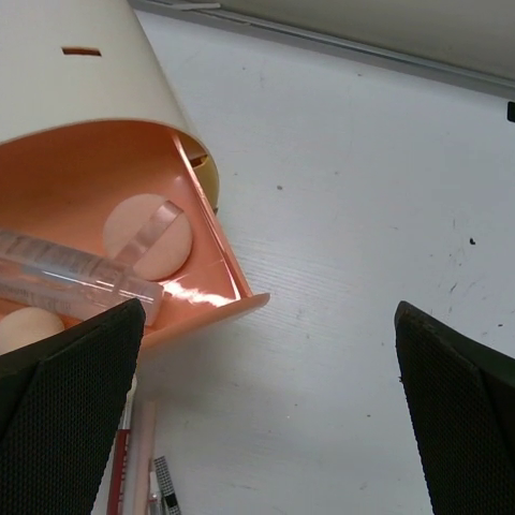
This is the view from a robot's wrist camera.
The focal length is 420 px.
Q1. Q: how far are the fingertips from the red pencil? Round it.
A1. roughly 13 inches

